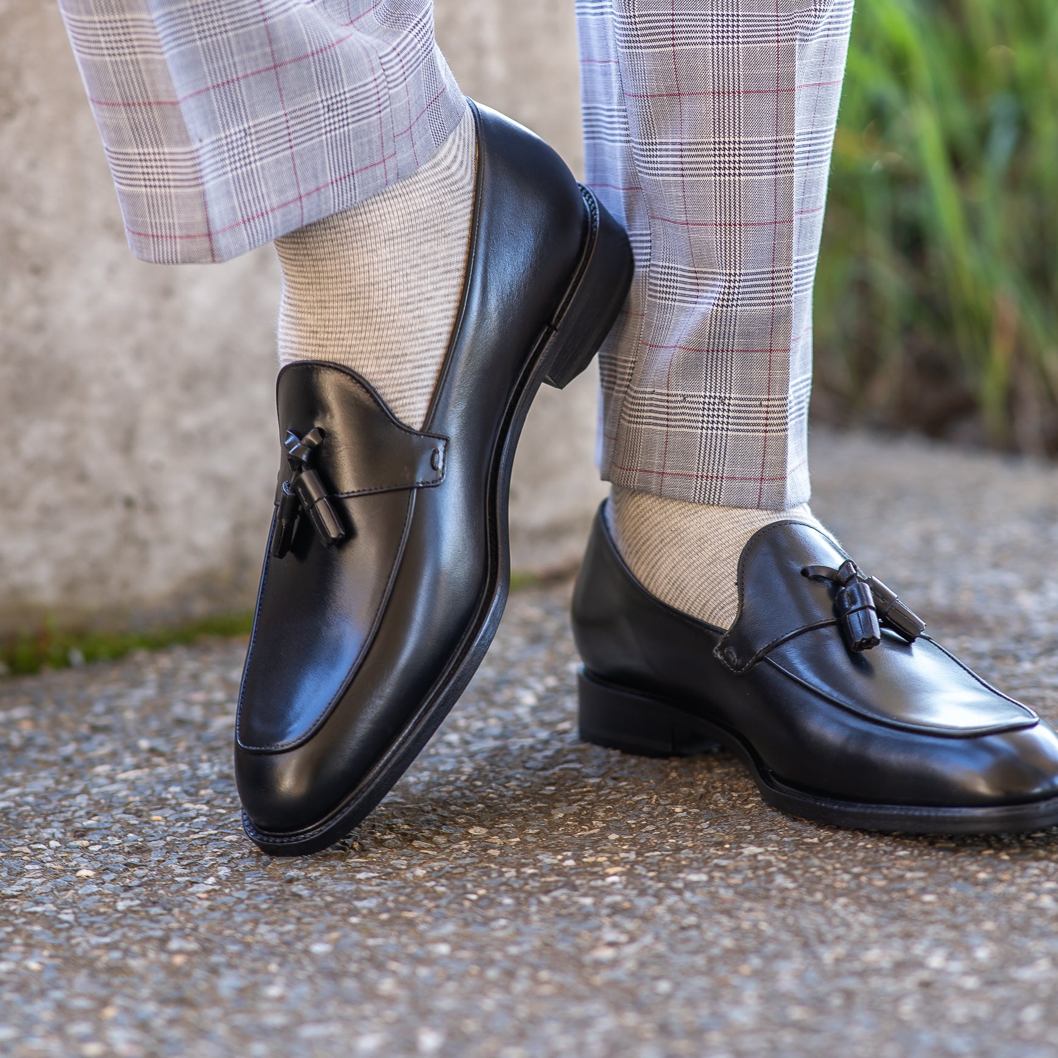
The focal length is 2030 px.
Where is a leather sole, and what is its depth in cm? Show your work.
Pixel: (558, 372)
Edges: (319, 849), (621, 231)
Apparent size = √((621 − 319)² + (849 − 231)²) = 688 px
Actual size ≈ 25.5 cm
Depth = focal length × actual size ÷ apparent size = 2030 × 25.5 ÷ 688 = 75.2 cm
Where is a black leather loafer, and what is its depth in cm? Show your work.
Pixel: (412, 508)
Edges: (265, 849), (558, 161)
Apparent size = √((558 − 265)² + (849 − 161)²) = 748 px
Actual size ≈ 26.2 cm
Depth = focal length × actual size ÷ apparent size = 2030 × 26.2 ÷ 748 = 71.1 cm
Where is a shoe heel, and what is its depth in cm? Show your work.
Pixel: (592, 296)
Edges: (563, 387), (614, 221)
Apparent size = √((614 − 563)² + (387 − 221)²) = 174 px
Actual size ≈ 6.6 cm
Depth = focal length × actual size ÷ apparent size = 2030 × 6.6 ÷ 174 = 77.0 cm
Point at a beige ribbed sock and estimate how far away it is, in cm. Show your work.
Pixel: (385, 278)
Edges: (343, 363), (468, 110)
Apparent size = √((468 − 343)² + (363 − 110)²) = 282 px
Actual size ≈ 10.1 cm
Depth = focal length × actual size ÷ apparent size = 2030 × 10.1 ÷ 282 = 72.7 cm
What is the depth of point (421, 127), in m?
0.718
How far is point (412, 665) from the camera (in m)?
0.697
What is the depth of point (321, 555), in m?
0.709
